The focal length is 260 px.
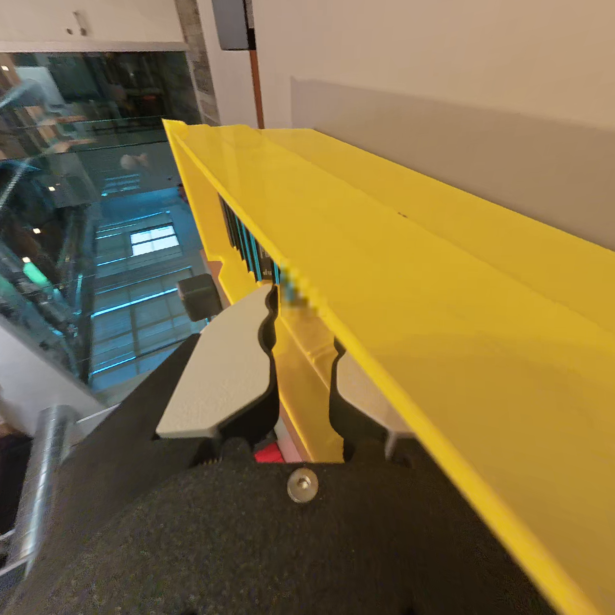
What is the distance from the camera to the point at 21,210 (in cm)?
399.3

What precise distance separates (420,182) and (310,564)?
13.3cm

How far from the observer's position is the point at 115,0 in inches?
92.83

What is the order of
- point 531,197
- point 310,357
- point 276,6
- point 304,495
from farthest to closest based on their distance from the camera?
point 276,6
point 310,357
point 531,197
point 304,495

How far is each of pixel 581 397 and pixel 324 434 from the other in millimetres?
107

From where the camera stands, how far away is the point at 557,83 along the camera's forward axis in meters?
0.082

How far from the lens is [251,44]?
0.242 meters

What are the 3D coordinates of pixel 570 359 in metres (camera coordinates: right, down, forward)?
(0.045, 0.009, 0.044)

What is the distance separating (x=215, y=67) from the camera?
1.103 feet

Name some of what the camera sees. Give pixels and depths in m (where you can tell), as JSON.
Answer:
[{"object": "wall", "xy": [432, 66], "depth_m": 0.111}, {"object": "yellow bin", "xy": [416, 299], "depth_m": 0.053}, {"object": "glass railing", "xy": [83, 233]}]

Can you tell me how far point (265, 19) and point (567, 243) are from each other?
26.7 centimetres

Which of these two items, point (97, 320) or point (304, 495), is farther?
point (97, 320)

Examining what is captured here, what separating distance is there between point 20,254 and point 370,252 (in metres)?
5.489

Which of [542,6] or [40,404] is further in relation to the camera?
[40,404]

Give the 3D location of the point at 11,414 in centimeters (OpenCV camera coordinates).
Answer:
(-326.5, 118.3, 284.8)

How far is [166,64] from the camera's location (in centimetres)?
275.6

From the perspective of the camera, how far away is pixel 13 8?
83.43 inches

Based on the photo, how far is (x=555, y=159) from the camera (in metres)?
0.088
